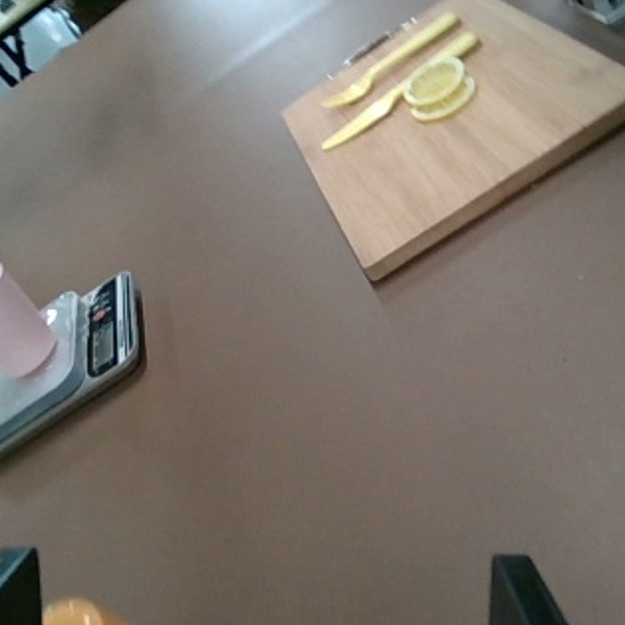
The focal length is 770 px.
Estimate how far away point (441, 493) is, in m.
0.414
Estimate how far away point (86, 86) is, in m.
1.392
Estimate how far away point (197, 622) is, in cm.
44.1
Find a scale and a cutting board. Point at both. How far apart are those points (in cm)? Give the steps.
Scale: pixel (2, 413), depth ≈ 65.4 cm
Cutting board: pixel (411, 181), depth ≈ 60.1 cm
Difference in the image plane ≈ 39.2 cm
Depth difference = 65.4 − 60.1 = 5.3 cm
Total distance = √(difference in the image plane² + depth difference²) = √(39.2² + 5.3²) = 39.6 cm
